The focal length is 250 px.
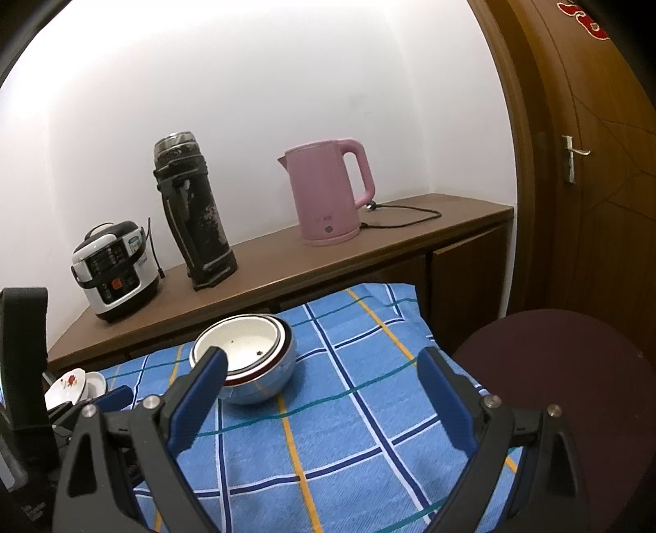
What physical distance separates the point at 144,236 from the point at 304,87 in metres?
0.67

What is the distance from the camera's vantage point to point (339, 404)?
9.59 inches

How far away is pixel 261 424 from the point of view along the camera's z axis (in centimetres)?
23.5

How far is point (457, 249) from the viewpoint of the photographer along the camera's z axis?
1.713 feet

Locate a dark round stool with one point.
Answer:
(566, 369)

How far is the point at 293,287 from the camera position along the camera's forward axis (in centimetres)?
45.4

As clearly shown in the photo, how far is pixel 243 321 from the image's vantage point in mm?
317

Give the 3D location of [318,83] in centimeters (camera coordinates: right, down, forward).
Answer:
(-0.3, -66.3, 65.5)

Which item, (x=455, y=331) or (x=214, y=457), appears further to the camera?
(x=455, y=331)

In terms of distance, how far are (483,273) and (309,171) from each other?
53.4 centimetres

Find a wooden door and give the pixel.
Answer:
(595, 164)

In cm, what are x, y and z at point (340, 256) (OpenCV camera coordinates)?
(4.0, -4.8, 48.9)

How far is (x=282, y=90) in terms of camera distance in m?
0.64

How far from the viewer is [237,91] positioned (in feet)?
1.98

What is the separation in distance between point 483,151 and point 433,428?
2.585 ft

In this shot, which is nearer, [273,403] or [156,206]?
[273,403]

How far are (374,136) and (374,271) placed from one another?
1.883ft

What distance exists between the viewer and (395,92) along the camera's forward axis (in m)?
0.72
